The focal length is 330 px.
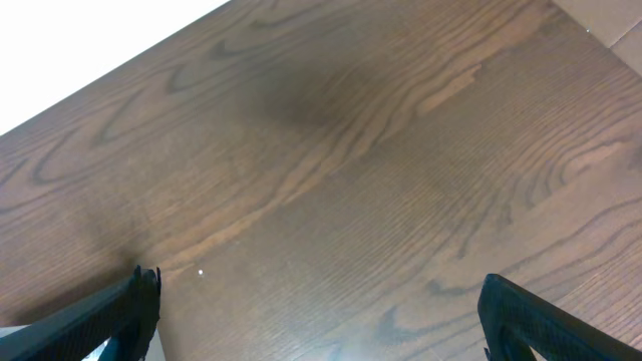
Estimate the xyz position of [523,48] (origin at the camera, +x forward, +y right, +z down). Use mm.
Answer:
(467, 297, -189)

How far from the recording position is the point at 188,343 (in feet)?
1.317

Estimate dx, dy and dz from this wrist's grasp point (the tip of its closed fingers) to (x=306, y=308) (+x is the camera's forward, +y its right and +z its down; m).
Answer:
(0.305, -0.014, 0.124)

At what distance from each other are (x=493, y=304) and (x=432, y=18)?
20.08 inches

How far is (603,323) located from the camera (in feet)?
1.201

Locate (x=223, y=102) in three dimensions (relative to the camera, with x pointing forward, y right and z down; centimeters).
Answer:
(48.9, -14.3, -11.5)

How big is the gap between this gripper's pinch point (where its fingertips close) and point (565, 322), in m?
0.059

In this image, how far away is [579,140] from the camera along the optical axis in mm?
423

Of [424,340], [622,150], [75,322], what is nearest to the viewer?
[75,322]

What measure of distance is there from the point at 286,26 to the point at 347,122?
0.643 ft

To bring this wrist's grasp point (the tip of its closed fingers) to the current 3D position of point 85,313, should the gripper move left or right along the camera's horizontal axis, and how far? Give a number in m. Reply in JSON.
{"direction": "left", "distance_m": 0.051}

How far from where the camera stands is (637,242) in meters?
0.385

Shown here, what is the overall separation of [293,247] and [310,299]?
0.068m

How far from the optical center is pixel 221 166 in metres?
0.461

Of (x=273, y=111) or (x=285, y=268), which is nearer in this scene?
(x=285, y=268)

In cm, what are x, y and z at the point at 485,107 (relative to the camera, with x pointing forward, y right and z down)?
(44.8, 23.1, -9.9)

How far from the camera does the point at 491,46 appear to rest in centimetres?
47.3

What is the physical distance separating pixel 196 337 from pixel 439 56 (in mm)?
507

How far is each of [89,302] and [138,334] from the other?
0.017 metres

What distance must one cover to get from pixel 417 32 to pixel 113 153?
49.2cm

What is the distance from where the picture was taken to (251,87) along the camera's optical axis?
492mm

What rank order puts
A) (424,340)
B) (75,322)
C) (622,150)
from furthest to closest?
1. (622,150)
2. (424,340)
3. (75,322)

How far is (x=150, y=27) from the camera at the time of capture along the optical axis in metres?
0.506

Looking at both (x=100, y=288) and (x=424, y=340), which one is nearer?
(x=424, y=340)

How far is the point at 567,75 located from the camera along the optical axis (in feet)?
1.474

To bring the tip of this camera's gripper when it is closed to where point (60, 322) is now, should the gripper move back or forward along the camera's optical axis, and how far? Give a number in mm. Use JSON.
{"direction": "back", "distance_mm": 27}

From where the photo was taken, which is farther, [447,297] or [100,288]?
[100,288]
